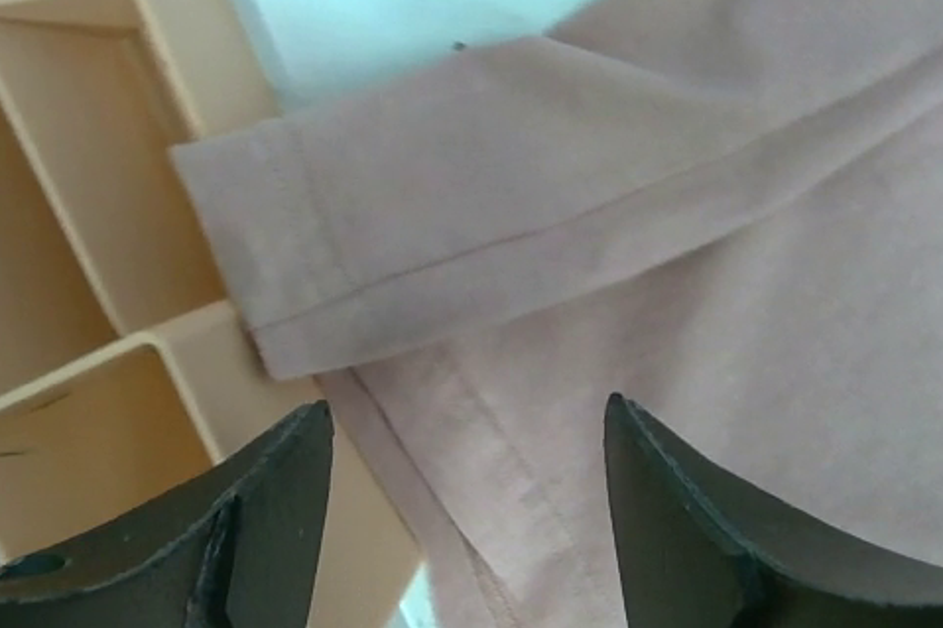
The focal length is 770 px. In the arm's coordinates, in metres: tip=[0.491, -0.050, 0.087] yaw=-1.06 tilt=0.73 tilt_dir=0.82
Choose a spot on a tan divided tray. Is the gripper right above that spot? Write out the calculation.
Tan divided tray: pixel (32, 243)
Where the gripper would land: (533, 345)
Offset right in the image: about -0.119 m
Offset up in the image: about 0.030 m
Image right, in the arm's axes = (cos(yaw), sin(yaw)) = (cos(-1.06), sin(-1.06)) = (0.489, -0.872)
Image up, in the arm's axes = (-sin(yaw), cos(yaw)) = (0.872, 0.489)
Move = offset right * image right + offset up * image up = -0.119 * (0.489, -0.872) + 0.030 * (0.872, 0.489) = (-0.032, 0.118) m
Goal = tip + move = (0.491, -0.050) + (-0.032, 0.118) = (0.459, 0.068) m
Length of the move = sqrt((-0.032)^2 + 0.118^2) = 0.122 m
Lined up (within 0.02 m)? 0.122 >= 0.02, so no
